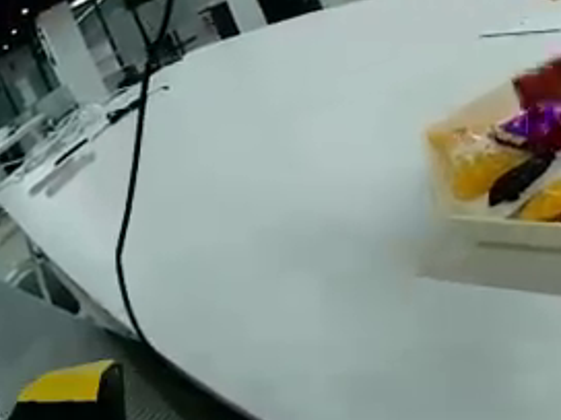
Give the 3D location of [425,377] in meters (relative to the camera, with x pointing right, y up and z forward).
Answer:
(0.066, -0.082, 0.189)

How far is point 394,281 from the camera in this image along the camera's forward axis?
0.251 metres

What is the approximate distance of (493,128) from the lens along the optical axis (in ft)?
0.944

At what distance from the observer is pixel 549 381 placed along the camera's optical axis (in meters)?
0.152

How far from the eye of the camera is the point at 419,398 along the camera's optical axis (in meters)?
0.182

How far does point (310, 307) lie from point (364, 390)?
2.97 inches

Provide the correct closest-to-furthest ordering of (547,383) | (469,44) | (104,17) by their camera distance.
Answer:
(547,383) < (469,44) < (104,17)

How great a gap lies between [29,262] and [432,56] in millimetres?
1361

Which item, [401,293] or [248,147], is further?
[248,147]

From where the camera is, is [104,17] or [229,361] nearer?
[229,361]

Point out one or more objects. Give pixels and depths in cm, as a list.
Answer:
- bench [339, 235]: 31.2 cm

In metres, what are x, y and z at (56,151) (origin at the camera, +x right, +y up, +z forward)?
(-0.730, 0.170, 1.257)

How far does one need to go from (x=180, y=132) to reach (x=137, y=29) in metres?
5.620

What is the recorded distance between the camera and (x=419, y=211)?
0.965 ft

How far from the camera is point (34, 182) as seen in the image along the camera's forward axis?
1.105 meters

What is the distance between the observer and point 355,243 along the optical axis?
0.297 m

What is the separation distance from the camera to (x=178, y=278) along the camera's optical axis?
36.3 centimetres

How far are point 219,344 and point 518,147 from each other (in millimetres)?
239
